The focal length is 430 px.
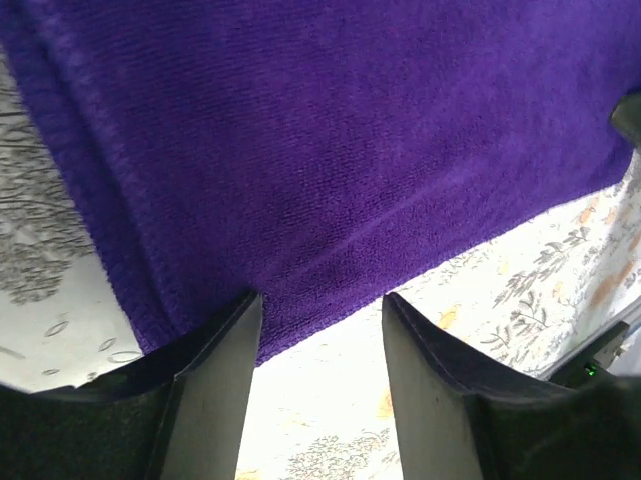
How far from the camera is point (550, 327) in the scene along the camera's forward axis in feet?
1.170

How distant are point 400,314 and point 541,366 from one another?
342 mm

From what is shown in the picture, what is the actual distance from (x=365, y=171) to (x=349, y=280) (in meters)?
0.043

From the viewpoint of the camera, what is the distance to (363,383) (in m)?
0.226

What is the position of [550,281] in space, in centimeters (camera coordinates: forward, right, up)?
(31.1, 16.9, -3.1)

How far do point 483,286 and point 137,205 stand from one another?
20.6 cm

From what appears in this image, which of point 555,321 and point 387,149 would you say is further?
point 555,321

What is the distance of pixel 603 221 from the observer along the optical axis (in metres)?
0.323

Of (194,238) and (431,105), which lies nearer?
(194,238)

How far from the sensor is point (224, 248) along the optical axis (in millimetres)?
132

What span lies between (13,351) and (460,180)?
16.7cm

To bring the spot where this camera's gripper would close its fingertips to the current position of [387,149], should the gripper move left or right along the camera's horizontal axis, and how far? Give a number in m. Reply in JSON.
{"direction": "right", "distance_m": 0.024}

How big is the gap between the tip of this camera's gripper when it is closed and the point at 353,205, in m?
0.035

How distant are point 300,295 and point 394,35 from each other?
0.093 metres

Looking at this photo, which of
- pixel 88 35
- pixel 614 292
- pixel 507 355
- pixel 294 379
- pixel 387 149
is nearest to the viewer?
pixel 88 35

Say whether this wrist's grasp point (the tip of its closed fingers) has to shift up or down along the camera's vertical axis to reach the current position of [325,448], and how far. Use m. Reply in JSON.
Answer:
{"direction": "down", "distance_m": 0.093}

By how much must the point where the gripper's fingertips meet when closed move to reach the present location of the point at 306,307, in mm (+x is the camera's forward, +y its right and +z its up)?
(11, -5, -4)

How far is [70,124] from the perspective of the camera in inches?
3.90

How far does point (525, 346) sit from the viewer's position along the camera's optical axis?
34.2 cm

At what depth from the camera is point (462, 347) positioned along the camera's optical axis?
3.72 inches

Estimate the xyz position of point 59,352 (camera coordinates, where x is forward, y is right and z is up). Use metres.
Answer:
(0.124, -0.075, -0.032)

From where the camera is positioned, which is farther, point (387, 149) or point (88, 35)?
point (387, 149)

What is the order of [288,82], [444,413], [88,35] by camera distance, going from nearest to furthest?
[444,413] < [88,35] < [288,82]

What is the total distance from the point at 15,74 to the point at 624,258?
1.519 feet

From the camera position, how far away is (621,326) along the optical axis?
0.474m

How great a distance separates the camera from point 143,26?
0.098 m

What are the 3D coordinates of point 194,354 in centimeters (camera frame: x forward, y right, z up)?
(8.9, -2.6, -2.4)
